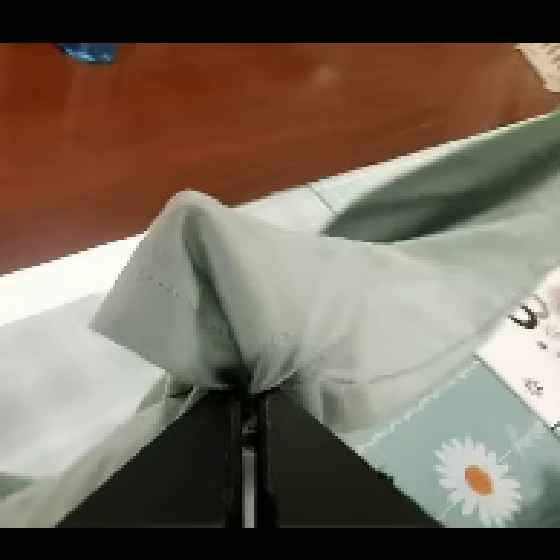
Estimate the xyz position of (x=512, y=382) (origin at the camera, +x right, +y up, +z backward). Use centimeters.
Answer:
(34.1, -15.1, -102.5)

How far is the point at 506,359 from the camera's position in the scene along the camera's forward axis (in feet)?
3.460

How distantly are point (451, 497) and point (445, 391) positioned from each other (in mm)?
167

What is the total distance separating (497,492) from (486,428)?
95 mm

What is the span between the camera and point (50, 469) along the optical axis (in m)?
0.655

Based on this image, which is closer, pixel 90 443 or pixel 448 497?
pixel 90 443

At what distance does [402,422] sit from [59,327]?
437 mm

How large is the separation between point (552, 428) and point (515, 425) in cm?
7.1

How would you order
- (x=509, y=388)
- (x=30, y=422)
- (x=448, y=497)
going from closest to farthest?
(x=30, y=422) < (x=448, y=497) < (x=509, y=388)

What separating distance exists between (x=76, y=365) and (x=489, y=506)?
518 millimetres

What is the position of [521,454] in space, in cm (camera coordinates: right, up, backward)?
(32.1, -23.3, -92.8)

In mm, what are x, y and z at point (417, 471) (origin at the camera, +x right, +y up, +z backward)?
(165, -232, -836)

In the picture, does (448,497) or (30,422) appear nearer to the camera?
(30,422)

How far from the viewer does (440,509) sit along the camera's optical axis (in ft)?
2.659

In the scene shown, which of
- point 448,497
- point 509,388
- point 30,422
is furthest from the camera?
point 509,388

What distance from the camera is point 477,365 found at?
1.018m

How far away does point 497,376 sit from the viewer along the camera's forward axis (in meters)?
1.019

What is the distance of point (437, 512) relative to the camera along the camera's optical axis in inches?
31.75

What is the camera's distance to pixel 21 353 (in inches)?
28.47

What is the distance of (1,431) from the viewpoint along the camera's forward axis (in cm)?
66.0

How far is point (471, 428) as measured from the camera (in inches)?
36.39

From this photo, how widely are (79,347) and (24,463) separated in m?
0.149
